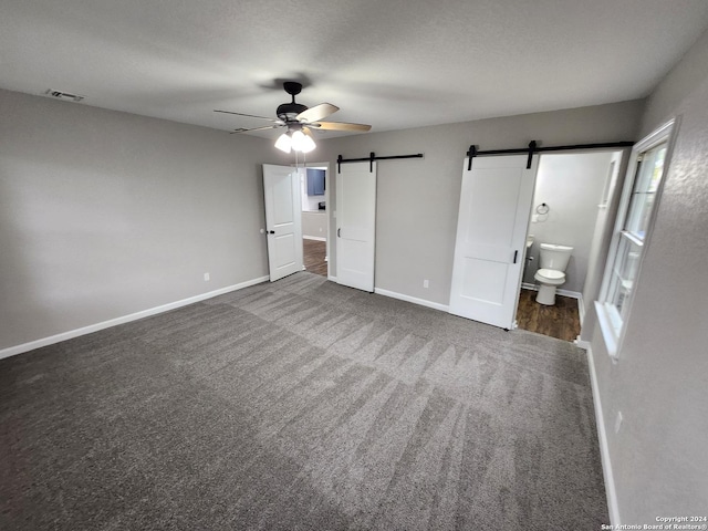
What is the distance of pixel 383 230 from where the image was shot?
4.22 m

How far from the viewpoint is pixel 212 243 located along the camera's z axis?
4164 millimetres

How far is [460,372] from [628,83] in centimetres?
264

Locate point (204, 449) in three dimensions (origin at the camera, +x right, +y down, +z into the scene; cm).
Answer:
(-96, 119, 179)

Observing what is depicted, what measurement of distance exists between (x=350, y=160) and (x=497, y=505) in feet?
13.4

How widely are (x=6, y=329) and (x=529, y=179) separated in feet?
17.9

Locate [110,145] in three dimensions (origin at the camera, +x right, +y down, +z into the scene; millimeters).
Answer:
(-2658, -1308, 3027)

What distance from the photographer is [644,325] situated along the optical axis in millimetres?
1508

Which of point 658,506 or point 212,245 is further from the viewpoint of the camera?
point 212,245

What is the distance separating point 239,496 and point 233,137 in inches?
168

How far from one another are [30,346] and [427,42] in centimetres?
443

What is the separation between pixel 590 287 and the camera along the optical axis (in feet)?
9.95

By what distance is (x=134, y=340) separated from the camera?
3.04m

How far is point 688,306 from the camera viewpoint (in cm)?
113

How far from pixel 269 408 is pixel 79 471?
109 centimetres

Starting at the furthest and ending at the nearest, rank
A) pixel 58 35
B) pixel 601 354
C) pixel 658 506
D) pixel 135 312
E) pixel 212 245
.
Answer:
pixel 212 245, pixel 135 312, pixel 601 354, pixel 58 35, pixel 658 506

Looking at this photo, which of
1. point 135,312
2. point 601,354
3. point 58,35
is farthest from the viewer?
point 135,312

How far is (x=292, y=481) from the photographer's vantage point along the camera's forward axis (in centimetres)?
160

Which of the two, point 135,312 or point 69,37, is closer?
point 69,37

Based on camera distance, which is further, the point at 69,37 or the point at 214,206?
the point at 214,206

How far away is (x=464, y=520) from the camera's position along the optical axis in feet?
4.64

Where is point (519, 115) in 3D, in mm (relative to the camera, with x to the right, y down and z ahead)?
(1763, -1598, 2961)

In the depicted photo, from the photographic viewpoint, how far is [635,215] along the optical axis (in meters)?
2.42
